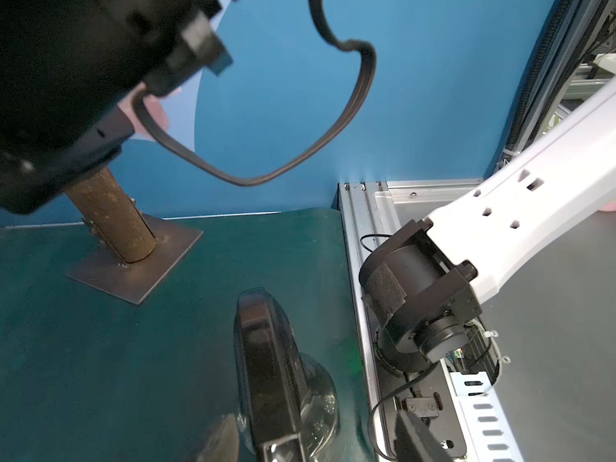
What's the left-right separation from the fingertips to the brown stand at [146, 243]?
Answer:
Left by 241 millimetres
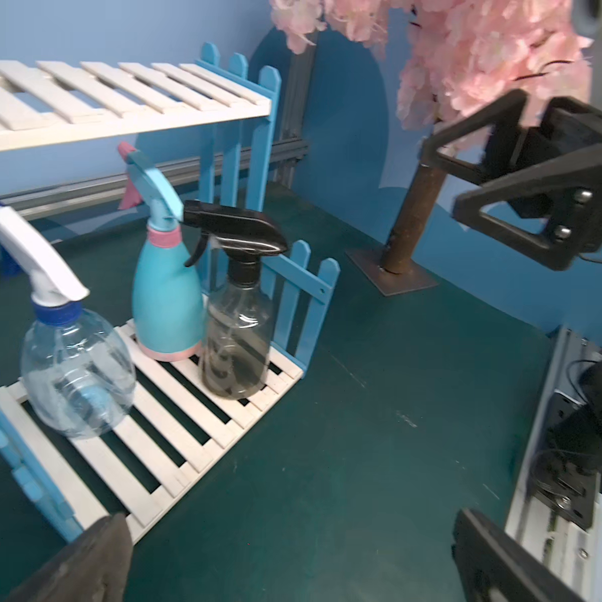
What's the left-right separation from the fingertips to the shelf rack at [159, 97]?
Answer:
Left by 88 millimetres
